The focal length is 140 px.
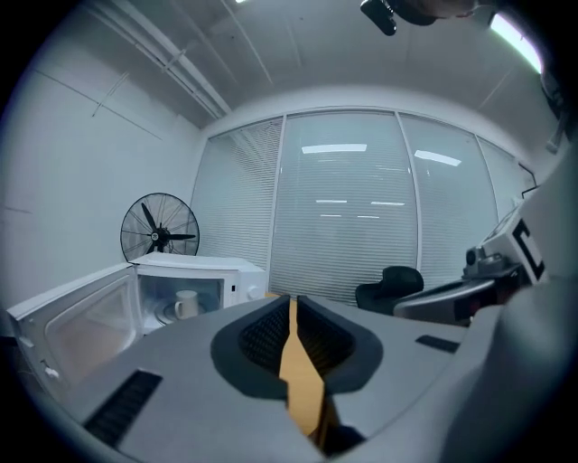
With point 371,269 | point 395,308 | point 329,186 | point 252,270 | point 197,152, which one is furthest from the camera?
point 197,152

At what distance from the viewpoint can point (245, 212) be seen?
44.60 inches

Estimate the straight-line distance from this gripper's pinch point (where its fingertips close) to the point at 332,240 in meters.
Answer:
0.85

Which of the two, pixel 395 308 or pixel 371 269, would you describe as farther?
pixel 371 269

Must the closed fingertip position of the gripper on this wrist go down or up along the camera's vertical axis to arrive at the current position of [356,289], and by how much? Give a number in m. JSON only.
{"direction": "down", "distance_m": 0.281}

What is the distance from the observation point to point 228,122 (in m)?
1.36

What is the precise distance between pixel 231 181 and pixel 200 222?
538 mm

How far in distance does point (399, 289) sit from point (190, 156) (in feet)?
7.97

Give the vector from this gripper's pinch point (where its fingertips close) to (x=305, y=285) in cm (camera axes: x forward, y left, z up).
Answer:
(81.7, -9.6, -33.3)

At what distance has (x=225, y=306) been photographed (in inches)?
16.08

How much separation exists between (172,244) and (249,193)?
89.5 centimetres

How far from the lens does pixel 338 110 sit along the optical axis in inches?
39.36

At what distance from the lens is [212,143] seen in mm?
1405

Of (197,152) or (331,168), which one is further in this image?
(197,152)

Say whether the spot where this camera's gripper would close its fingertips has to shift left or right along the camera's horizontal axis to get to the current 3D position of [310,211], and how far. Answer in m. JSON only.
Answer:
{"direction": "right", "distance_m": 0.131}

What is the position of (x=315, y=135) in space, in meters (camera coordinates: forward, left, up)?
(1.035, -0.213, 0.834)

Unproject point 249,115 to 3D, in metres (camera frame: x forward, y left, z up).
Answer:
(1.279, 0.484, 1.355)

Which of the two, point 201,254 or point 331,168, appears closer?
point 331,168

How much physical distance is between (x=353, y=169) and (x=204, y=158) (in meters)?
1.67

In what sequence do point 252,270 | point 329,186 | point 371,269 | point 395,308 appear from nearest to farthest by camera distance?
point 395,308, point 252,270, point 371,269, point 329,186

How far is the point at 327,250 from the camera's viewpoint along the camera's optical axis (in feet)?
3.00

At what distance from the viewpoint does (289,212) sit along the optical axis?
102.1cm

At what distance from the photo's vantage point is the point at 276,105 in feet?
3.91

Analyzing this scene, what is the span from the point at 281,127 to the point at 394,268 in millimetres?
1477

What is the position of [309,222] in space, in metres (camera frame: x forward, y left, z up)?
(0.973, -0.131, 0.065)

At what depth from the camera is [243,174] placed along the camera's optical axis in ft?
3.91

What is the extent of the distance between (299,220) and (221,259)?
59.8 centimetres
